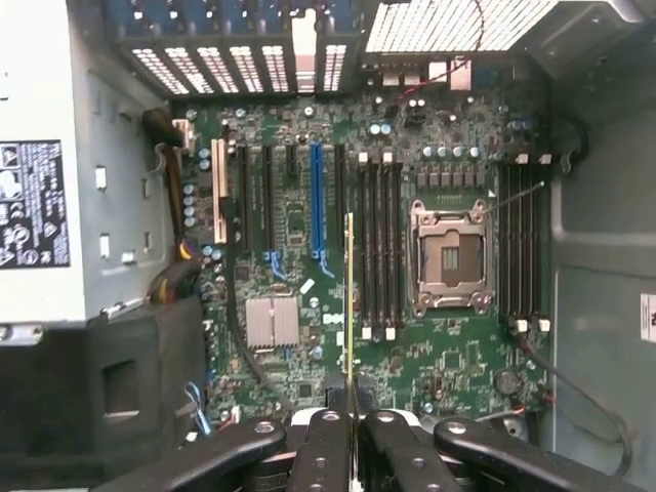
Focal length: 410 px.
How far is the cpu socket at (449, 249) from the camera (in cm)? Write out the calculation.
Physical span ~ 8.4 cm
Endpoints: (448, 211), (452, 306)
Apparent span = sqrt((452 - 448)**2 + (306 - 211)**2) = 95 px
Depth = focal length * physical span / apparent span = 410 * 8.4 / 95 = 36.3 cm
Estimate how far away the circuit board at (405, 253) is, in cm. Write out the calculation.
Physical span ~ 30.1 cm
Endpoints: (208, 266), (547, 245)
Apparent span = sqrt((547 - 208)**2 + (266 - 245)**2) = 340 px
Depth = focal length * physical span / apparent span = 410 * 30.1 / 340 = 36.3 cm
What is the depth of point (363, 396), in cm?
13.2
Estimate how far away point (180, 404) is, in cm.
26.8
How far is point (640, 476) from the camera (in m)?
0.268
